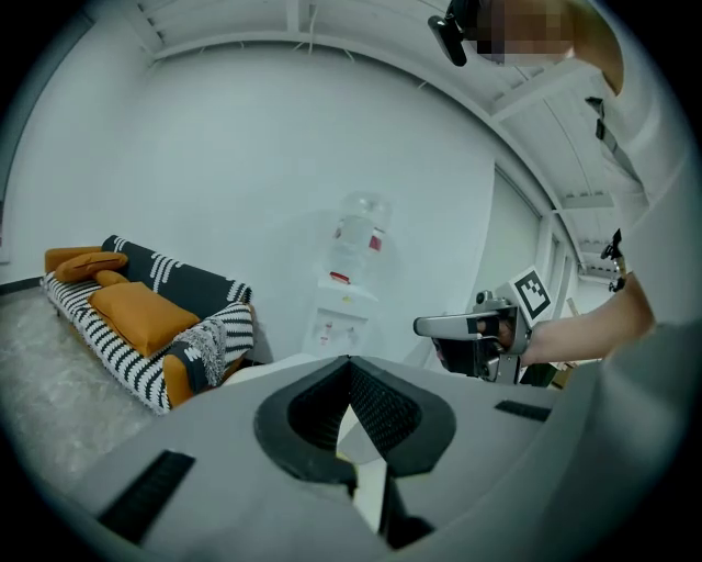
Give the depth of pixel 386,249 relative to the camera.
1083 mm
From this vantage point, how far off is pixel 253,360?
1050 mm
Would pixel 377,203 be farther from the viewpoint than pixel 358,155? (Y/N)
N
